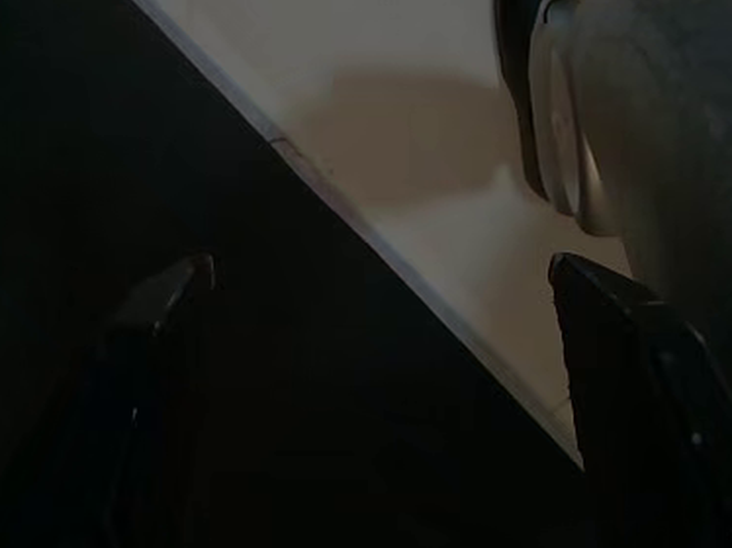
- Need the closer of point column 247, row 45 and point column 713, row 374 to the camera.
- Point column 713, row 374.
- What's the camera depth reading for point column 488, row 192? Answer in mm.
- 617mm.
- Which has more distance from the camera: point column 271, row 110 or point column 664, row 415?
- Point column 271, row 110.
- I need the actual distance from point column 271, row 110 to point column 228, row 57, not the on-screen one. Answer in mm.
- 52mm.
